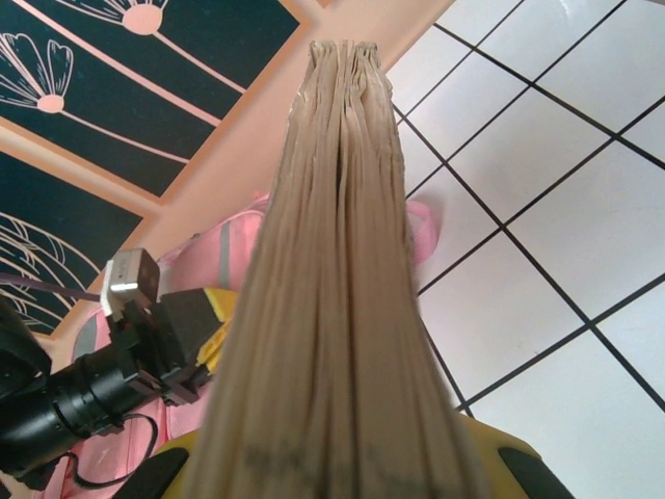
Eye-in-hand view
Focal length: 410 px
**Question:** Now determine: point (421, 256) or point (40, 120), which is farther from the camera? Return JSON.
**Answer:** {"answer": "point (40, 120)"}

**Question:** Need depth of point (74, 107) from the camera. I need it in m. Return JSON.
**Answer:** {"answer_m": 0.486}

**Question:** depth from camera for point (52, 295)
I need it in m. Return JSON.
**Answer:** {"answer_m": 0.657}

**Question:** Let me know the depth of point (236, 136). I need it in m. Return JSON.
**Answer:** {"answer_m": 0.565}

